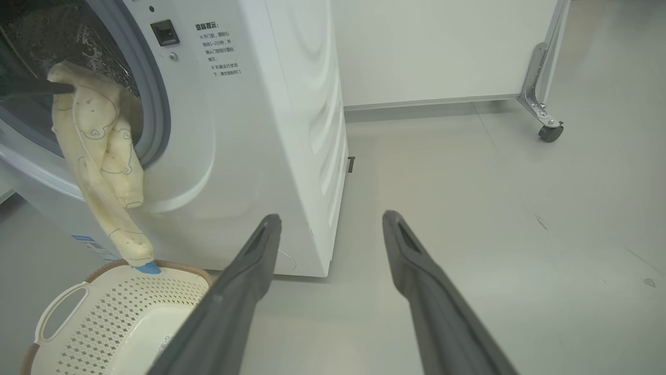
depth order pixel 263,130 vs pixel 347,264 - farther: Pixel 347,264
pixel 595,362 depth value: 36 centimeters
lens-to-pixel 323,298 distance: 50 centimeters
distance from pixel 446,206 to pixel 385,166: 22 centimeters
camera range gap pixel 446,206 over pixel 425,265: 55 centimeters
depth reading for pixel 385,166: 78 centimeters
